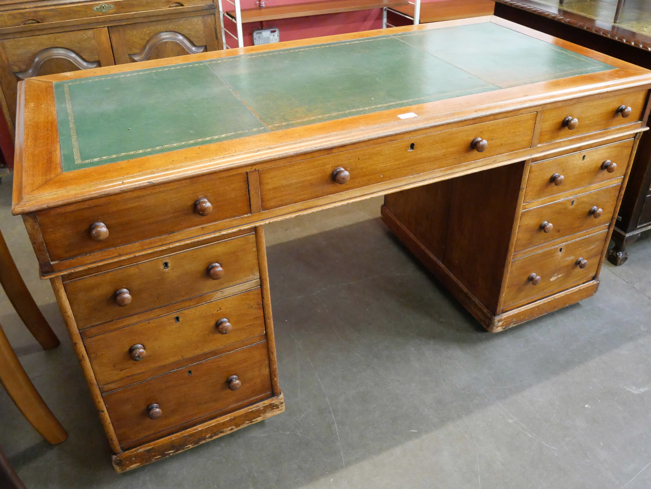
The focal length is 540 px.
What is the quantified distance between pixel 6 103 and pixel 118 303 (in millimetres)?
2049

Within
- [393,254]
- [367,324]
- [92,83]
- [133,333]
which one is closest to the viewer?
[133,333]

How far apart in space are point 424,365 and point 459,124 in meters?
0.91

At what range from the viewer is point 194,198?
4.16ft

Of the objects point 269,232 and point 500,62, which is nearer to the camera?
point 500,62

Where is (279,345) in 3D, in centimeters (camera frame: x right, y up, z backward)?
(-17, -38, -206)

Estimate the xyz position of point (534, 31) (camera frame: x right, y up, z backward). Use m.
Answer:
(0.82, 0.83, -2.11)

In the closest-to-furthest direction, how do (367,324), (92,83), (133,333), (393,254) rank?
(133,333)
(92,83)
(367,324)
(393,254)

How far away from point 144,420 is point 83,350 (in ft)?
1.08

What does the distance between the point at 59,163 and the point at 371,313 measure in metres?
1.33

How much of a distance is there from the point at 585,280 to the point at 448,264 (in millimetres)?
541

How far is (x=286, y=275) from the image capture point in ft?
7.92

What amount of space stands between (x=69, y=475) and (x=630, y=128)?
209cm

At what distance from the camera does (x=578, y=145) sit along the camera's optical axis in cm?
172

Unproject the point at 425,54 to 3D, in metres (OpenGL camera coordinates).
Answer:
(0.34, 0.65, -1.86)

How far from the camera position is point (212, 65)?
180 centimetres

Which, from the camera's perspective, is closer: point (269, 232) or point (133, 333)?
point (133, 333)

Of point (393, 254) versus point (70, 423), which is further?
point (393, 254)

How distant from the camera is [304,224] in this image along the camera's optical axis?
110 inches

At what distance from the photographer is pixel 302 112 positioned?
146 cm

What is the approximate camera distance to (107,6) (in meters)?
2.72

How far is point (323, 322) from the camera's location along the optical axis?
216cm

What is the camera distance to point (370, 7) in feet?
11.9
